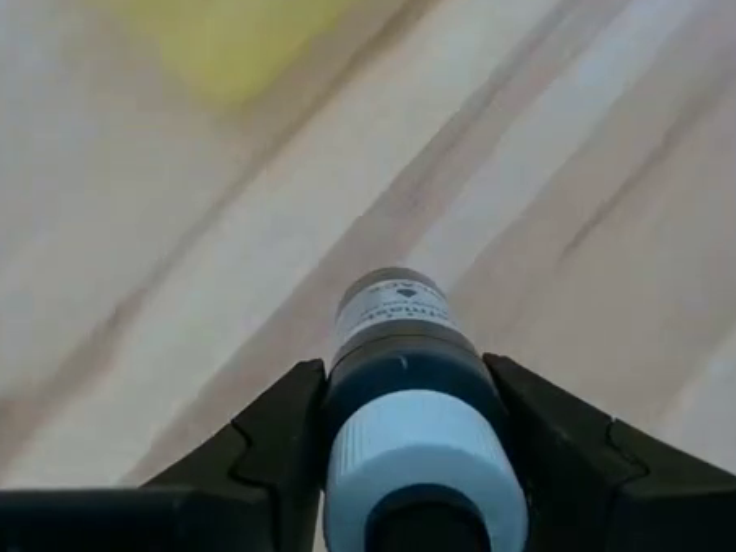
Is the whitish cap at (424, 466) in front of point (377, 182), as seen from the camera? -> yes
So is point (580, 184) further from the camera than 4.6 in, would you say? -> yes
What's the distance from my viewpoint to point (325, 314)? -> 0.199 m
